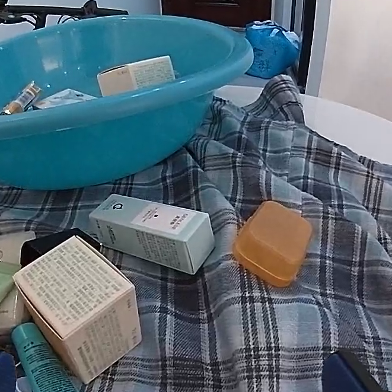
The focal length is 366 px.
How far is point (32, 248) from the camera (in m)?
0.20
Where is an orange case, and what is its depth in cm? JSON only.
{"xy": [272, 241], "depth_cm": 19.9}
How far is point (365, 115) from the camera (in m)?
0.41
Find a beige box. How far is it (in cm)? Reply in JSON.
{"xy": [79, 306], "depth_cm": 15.8}
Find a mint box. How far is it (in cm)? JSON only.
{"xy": [150, 232], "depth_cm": 21.3}
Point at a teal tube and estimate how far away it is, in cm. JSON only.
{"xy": [56, 389], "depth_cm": 16.8}
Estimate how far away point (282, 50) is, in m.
2.19
